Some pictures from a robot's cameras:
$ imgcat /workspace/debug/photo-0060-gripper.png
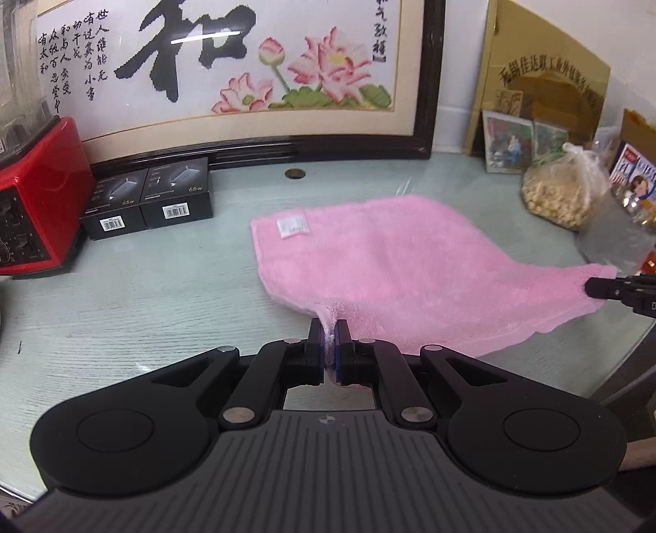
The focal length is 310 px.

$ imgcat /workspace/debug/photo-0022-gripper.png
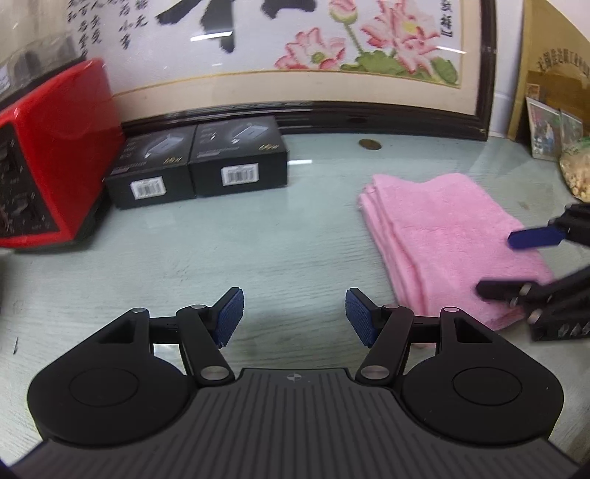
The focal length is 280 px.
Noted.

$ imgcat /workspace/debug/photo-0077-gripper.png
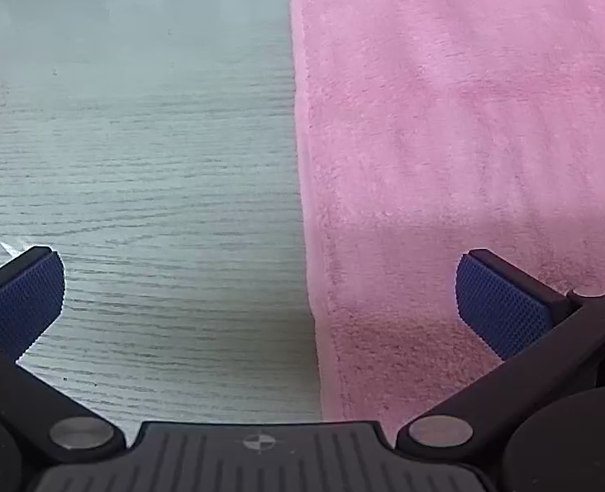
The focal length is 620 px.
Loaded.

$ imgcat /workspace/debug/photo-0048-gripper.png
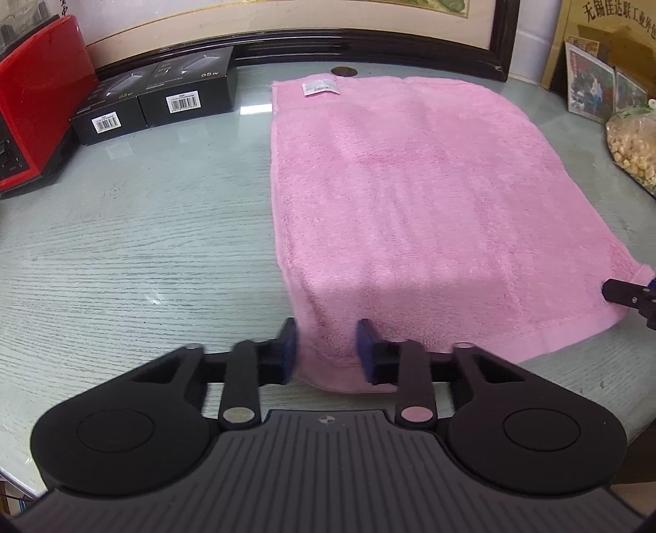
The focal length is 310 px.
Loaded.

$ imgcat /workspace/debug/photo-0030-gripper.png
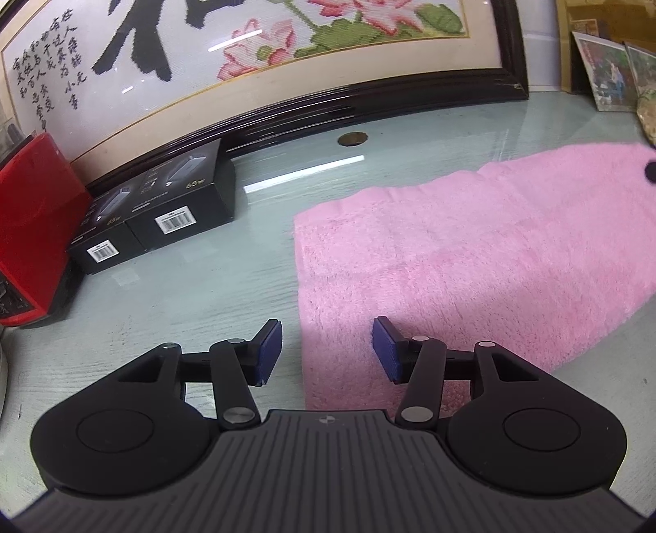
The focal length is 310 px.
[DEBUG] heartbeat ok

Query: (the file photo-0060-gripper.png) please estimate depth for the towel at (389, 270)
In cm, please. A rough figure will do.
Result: 36
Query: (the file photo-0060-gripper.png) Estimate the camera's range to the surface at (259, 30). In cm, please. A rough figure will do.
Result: 39
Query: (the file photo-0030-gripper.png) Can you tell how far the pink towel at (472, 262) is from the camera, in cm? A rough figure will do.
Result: 17
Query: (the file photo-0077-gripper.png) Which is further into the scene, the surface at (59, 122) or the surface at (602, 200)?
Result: surface at (59, 122)
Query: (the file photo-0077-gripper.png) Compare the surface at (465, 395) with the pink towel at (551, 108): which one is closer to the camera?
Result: surface at (465, 395)
